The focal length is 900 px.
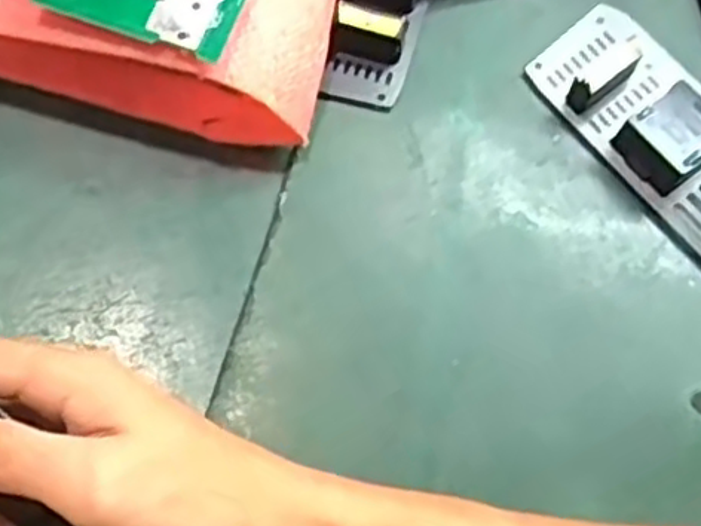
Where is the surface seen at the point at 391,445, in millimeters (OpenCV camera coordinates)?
(16, 73, 359)

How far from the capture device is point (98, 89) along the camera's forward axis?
15.89 inches

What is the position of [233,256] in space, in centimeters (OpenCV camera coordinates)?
(-5.0, -0.3, 38.5)

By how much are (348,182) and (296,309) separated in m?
0.064

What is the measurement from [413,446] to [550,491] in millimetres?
56

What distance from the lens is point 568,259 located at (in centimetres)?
39.7

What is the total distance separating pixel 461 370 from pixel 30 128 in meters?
0.217

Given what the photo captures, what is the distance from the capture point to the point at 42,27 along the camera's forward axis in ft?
1.191

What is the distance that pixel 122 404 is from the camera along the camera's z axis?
276 mm

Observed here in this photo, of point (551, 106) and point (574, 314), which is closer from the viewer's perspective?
point (574, 314)

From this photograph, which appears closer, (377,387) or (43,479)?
(43,479)

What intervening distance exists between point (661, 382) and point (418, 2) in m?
0.205

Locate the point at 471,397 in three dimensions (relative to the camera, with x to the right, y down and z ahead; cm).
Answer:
(4.9, 5.5, 36.9)

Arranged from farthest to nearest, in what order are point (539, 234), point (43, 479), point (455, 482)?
point (539, 234) > point (455, 482) > point (43, 479)

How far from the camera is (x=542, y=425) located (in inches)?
14.49

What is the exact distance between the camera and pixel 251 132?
40.2cm

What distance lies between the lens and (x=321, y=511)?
0.285 meters

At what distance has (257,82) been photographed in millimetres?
368

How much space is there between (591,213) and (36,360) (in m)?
0.247

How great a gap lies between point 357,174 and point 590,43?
0.129 meters

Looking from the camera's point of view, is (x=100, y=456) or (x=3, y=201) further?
(x=3, y=201)

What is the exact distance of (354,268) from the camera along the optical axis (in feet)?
1.270

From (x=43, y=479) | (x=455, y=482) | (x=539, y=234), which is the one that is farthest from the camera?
(x=539, y=234)
